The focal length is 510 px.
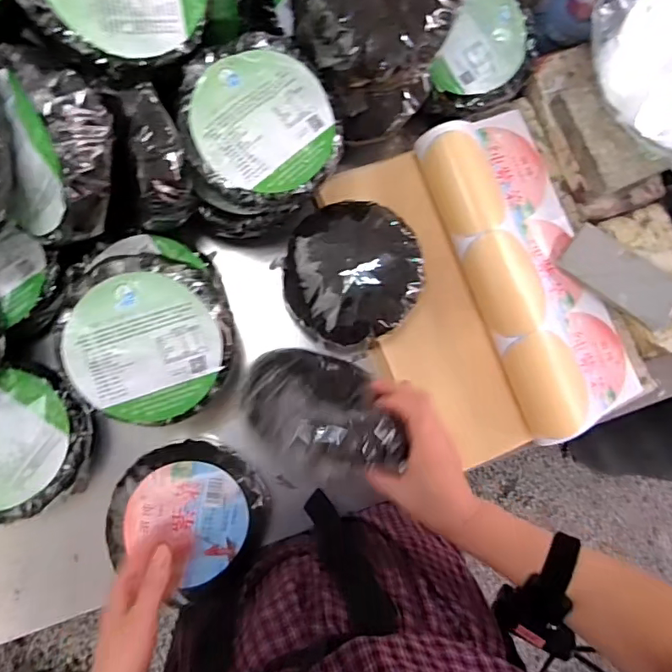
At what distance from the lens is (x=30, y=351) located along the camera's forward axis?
61.8 cm

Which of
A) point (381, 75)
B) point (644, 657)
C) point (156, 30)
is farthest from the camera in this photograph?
point (381, 75)

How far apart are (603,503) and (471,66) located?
1.255 metres

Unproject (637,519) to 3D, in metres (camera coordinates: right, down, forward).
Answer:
(0.845, 0.513, 1.436)

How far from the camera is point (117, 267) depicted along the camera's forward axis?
0.517m

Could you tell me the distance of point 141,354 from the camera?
528 mm

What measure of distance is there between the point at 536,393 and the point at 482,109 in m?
0.389

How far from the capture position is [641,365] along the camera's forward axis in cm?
70.7

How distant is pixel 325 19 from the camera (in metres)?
0.515

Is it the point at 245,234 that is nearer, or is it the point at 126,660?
the point at 126,660

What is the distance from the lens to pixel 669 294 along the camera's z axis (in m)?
0.693

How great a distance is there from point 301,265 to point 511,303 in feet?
0.911

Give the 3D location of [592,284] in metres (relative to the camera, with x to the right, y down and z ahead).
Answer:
(0.348, -0.069, 0.695)

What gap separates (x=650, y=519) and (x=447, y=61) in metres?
1.382

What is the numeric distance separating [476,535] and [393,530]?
0.141 m

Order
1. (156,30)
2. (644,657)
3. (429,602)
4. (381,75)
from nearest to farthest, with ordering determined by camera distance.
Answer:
(644,657) → (429,602) → (156,30) → (381,75)

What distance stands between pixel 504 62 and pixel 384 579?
636 millimetres

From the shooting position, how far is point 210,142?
0.538 metres

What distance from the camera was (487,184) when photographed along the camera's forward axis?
0.671 meters

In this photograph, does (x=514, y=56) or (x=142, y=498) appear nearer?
(x=142, y=498)

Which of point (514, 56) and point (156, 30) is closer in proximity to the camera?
point (156, 30)

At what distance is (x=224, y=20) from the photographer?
597 millimetres

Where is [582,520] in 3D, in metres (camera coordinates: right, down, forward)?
(0.681, 0.511, 1.416)
